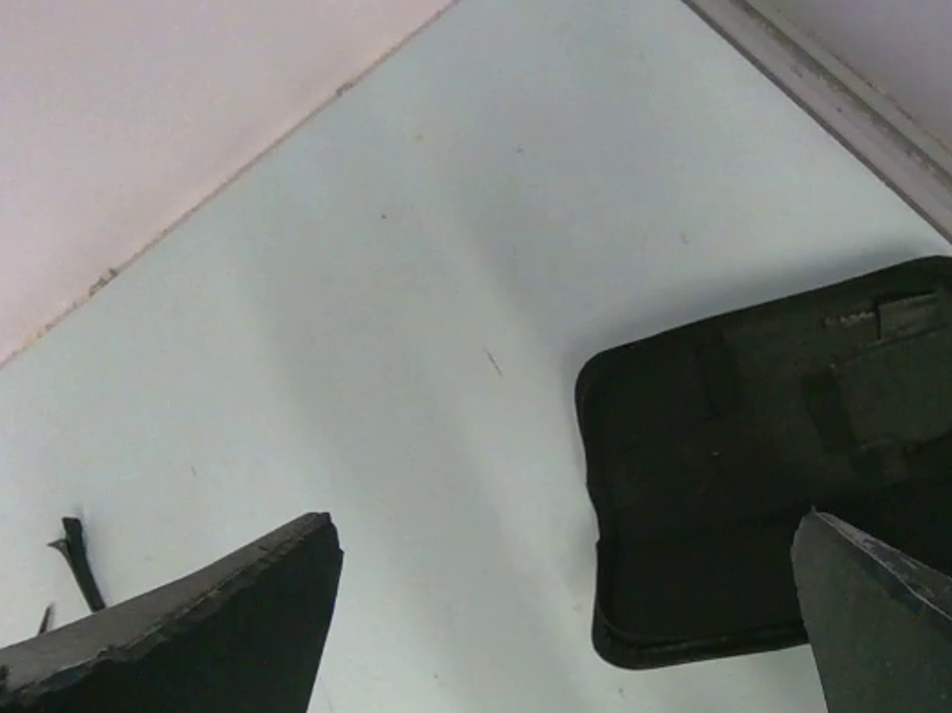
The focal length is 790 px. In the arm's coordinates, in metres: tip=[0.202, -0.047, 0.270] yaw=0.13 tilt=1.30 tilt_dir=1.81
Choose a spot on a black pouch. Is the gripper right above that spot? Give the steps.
Black pouch: pixel (827, 400)
Going straight down, the gripper lands at: (752, 658)
Error right in the image: about 0.042 m
Error up in the image: about 0.129 m
Image right, in the arm's axes = (cos(yaw), sin(yaw)) = (cos(0.13), sin(0.13)) = (0.992, 0.130)
Image up, in the arm's axes = (-sin(yaw), cos(yaw)) = (-0.130, 0.992)
Move = error right * image right + error up * image up = 0.042 * (0.992, 0.130) + 0.129 * (-0.130, 0.992) = (0.025, 0.133) m
Goal = tip + move = (0.202, -0.047) + (0.025, 0.133) = (0.227, 0.086) m
Length of the move = sqrt(0.025^2 + 0.133^2) = 0.135 m
Lined up (within 0.02 m)? 0.135 >= 0.02, so no
